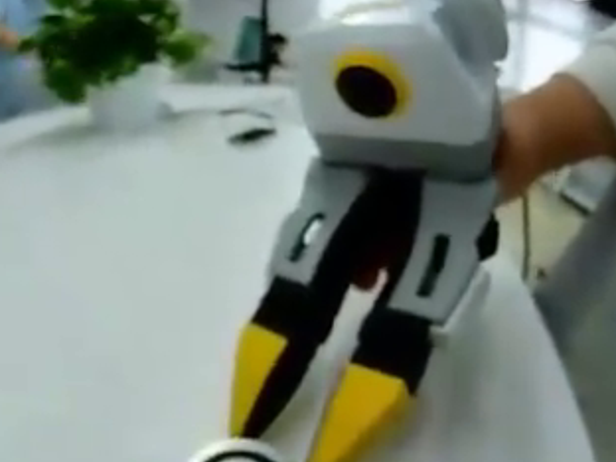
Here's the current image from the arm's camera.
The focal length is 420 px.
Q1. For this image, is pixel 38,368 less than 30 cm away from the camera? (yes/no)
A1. yes

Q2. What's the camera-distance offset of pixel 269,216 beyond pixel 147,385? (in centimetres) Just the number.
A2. 20.0

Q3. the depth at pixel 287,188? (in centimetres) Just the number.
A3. 44.5

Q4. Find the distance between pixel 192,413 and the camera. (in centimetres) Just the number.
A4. 15.9

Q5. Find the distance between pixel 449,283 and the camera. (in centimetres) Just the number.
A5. 14.0

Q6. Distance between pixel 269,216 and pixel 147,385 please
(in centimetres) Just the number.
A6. 21.9

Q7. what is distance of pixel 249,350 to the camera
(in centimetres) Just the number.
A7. 15.3

